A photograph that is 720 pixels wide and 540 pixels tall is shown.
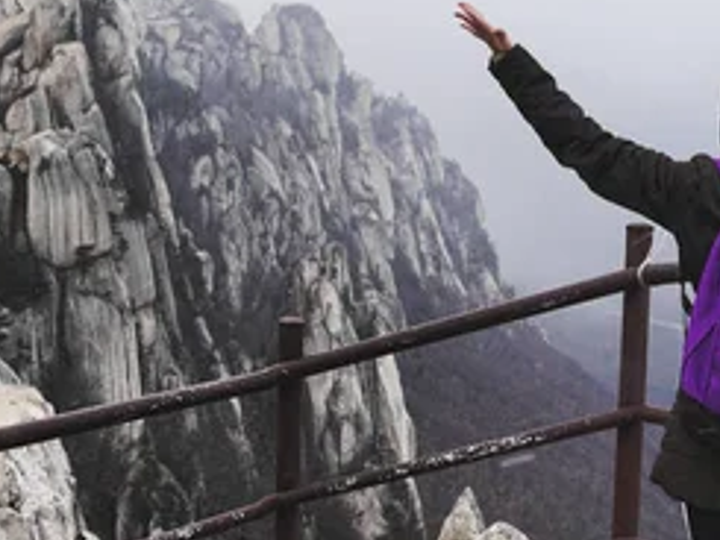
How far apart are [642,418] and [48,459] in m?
27.1

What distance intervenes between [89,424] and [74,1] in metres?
58.9

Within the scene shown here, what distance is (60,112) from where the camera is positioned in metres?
53.6

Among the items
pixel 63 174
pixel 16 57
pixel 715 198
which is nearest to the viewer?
pixel 715 198

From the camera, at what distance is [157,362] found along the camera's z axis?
51.5m

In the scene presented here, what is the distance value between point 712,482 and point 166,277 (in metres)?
53.6

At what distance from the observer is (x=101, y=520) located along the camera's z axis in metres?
45.0

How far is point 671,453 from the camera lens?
3048 mm

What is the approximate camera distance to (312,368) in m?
3.96

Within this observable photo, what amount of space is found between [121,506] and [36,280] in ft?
33.1

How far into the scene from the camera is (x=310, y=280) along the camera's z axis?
212ft

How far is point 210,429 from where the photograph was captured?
59.6m

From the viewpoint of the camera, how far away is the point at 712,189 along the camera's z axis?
9.74 ft

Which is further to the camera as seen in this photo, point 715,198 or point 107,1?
point 107,1

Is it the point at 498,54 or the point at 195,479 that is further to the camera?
the point at 195,479

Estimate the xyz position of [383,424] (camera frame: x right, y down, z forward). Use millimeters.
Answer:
(1405, 9356, 66393)

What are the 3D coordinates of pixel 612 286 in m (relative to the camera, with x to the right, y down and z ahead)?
(0.91, 0.06, 4.00)

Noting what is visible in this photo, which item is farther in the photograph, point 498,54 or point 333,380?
point 333,380

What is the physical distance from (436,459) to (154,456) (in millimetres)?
46861

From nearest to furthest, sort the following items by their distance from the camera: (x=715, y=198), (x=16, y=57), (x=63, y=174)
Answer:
(x=715, y=198) < (x=63, y=174) < (x=16, y=57)

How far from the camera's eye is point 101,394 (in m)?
46.9

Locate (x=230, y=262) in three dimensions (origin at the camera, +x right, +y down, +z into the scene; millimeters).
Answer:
(-8668, -442, 73961)

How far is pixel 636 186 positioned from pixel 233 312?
6759 centimetres
